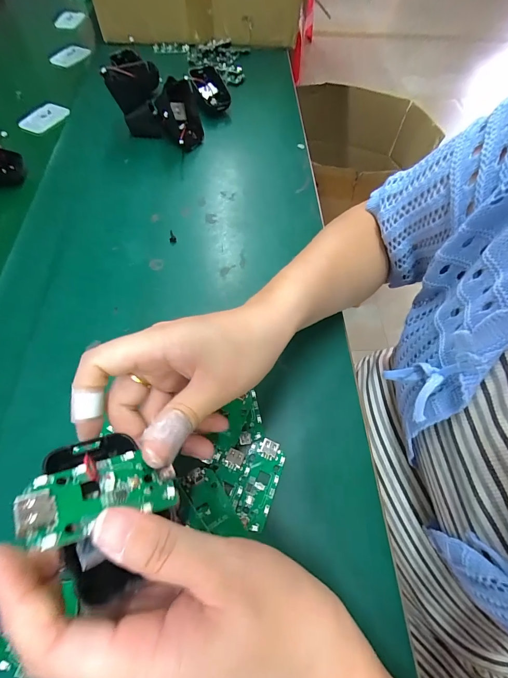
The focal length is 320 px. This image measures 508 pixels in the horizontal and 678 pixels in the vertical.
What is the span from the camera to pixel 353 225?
28.7cm

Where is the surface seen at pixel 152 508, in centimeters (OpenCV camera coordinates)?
(-4.7, 7.9, 14.7)

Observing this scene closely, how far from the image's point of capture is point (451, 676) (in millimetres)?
319

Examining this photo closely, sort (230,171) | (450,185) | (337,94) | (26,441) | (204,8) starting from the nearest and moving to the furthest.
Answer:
(450,185) < (26,441) < (230,171) < (204,8) < (337,94)

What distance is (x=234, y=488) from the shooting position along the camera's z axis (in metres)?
0.236

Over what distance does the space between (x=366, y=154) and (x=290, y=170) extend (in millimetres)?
796

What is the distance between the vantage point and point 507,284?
177 millimetres

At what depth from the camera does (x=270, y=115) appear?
1.608ft

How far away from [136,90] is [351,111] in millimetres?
777

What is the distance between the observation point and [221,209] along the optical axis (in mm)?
381

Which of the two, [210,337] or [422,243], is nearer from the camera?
[210,337]

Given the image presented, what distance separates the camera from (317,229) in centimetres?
37.3

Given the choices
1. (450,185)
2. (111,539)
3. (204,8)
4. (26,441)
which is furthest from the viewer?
(204,8)

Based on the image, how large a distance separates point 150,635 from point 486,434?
0.201 meters

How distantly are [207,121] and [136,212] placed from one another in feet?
0.650

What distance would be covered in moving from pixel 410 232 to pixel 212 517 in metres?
0.264

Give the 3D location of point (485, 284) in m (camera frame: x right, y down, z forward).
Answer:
(0.142, -0.033, 0.194)

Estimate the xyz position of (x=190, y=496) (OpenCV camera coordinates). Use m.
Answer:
(-0.045, 0.111, 0.222)

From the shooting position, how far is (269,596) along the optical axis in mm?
119

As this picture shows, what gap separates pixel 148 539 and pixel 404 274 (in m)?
0.275

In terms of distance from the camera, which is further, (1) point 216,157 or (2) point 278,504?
(1) point 216,157

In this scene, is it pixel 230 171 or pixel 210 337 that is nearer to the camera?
pixel 210 337

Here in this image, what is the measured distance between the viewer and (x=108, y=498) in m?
0.140
